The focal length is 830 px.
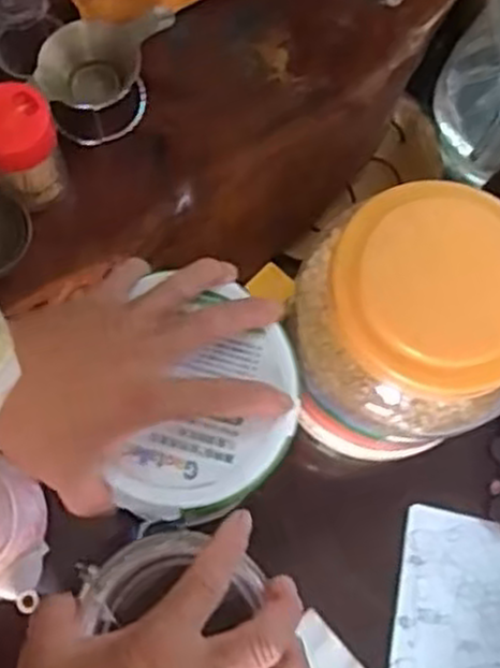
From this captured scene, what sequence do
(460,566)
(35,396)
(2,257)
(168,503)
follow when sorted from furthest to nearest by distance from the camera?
(460,566)
(2,257)
(168,503)
(35,396)

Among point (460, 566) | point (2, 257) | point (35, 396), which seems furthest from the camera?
point (460, 566)

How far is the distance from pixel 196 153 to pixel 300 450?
0.30 metres

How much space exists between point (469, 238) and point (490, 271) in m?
0.02

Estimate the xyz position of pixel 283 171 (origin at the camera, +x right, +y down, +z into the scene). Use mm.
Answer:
(25, -121, 604)

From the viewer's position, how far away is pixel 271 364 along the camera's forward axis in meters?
0.45

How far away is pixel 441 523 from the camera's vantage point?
2.056 feet

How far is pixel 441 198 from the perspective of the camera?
0.46 metres

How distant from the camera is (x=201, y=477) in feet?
1.40

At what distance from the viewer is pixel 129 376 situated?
39.1 cm

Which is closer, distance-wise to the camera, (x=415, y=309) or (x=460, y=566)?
(x=415, y=309)

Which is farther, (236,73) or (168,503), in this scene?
(236,73)

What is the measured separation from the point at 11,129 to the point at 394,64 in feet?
0.98

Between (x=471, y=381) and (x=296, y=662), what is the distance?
163mm

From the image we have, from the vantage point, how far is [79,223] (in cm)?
58.1

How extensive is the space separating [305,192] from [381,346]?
0.20m

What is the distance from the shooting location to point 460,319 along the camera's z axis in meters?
0.45

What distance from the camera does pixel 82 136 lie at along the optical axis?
58.6cm

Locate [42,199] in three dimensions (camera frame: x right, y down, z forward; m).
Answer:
(-0.143, -0.093, 0.553)

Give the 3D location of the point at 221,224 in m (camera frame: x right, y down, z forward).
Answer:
(-0.021, -0.081, 0.603)

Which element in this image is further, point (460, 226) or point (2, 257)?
point (2, 257)

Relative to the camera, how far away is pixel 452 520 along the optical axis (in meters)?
0.63
